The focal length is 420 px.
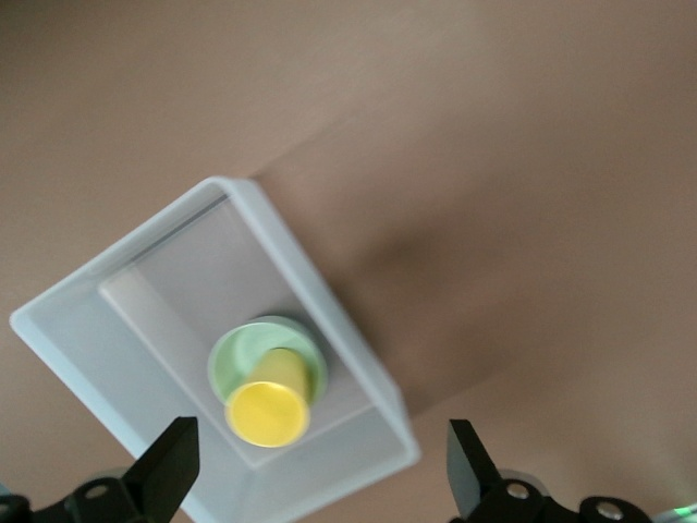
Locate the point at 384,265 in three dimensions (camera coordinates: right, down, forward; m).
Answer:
(0.035, -0.001, 0.454)

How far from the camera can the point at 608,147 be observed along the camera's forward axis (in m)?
0.41

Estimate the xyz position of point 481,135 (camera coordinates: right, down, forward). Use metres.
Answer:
(0.127, -0.128, 0.412)

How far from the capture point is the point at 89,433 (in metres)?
0.53

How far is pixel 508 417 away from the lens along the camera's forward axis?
1.661ft

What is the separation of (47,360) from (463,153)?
0.46 metres

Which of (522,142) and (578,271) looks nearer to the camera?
(522,142)

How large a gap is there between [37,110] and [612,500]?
53.6cm

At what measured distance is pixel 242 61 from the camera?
0.40 m

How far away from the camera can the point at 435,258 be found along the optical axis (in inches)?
17.73

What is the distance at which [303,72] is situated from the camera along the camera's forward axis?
400mm

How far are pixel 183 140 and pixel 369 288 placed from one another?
245 millimetres

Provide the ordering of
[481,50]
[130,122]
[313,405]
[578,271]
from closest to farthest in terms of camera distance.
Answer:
1. [481,50]
2. [130,122]
3. [578,271]
4. [313,405]

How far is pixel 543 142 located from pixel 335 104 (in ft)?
0.68

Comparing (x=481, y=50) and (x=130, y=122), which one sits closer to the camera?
(x=481, y=50)

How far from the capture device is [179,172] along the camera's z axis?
1.417 feet

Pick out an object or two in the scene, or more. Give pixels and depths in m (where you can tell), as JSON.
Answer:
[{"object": "clear bin", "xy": [315, 283]}, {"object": "cup", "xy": [267, 412], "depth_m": 0.403}]

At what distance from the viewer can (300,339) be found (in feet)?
1.55
